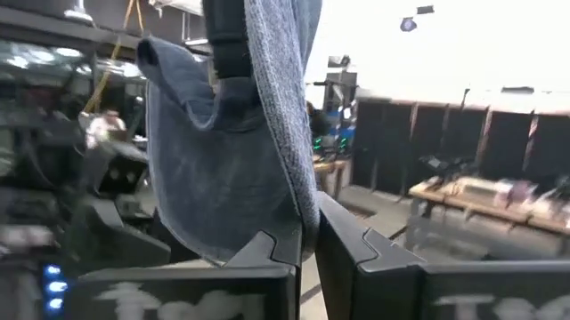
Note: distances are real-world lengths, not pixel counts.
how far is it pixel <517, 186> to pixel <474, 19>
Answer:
211 centimeters
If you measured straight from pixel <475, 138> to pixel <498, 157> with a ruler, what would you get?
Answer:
33 centimeters
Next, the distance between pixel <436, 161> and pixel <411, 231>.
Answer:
79 centimeters
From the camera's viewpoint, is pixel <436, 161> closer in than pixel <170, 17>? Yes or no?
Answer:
yes
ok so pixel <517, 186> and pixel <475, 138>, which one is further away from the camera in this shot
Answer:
pixel <475, 138>
